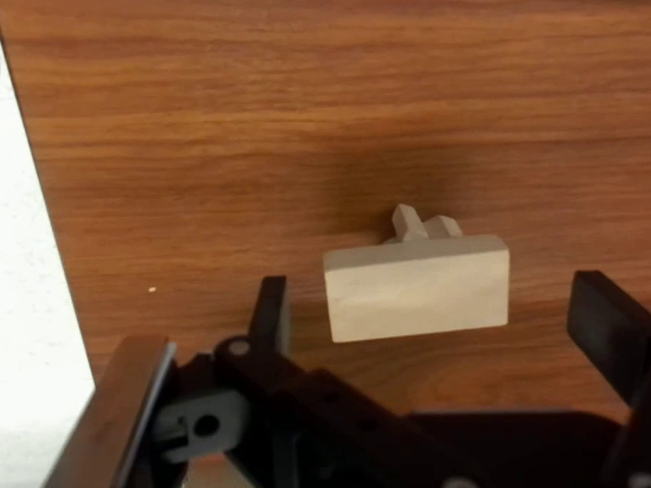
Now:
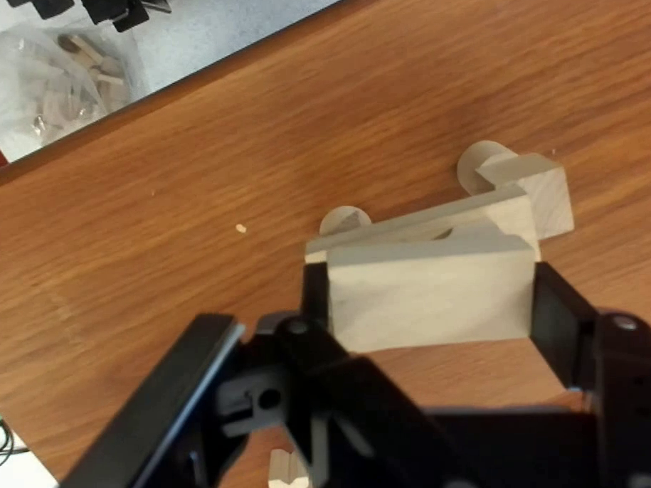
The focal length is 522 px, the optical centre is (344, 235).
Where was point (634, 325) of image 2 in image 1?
on the gripper
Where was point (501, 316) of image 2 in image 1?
moved
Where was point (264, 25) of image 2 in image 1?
out of view
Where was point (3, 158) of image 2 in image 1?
out of view
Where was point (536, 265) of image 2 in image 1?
on the gripper
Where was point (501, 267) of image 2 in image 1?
moved
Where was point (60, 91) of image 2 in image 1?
out of view
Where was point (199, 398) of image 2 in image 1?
on the gripper
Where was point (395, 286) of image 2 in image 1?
moved
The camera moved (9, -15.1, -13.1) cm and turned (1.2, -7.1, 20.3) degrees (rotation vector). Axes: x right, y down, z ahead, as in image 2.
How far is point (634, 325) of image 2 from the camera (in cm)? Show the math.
Match in image 1: it moves with the camera, so can't triangulate
Depth by eye ≈ 12.2 cm
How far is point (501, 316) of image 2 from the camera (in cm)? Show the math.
Match in image 1: it moved, so can't triangulate
Depth by eye ≈ 14.6 cm
